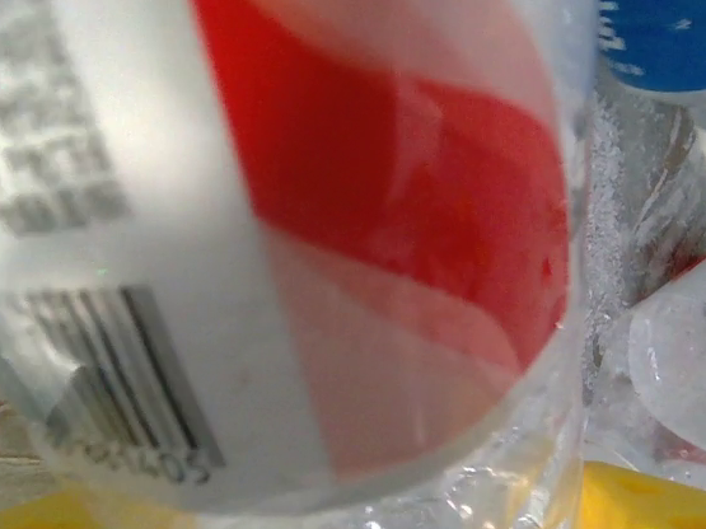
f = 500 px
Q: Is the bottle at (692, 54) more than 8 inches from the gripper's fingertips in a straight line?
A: nope
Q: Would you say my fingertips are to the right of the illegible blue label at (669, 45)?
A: nope
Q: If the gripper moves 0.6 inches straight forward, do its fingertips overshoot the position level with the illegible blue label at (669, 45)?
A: nope
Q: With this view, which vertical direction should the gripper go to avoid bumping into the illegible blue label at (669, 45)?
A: down
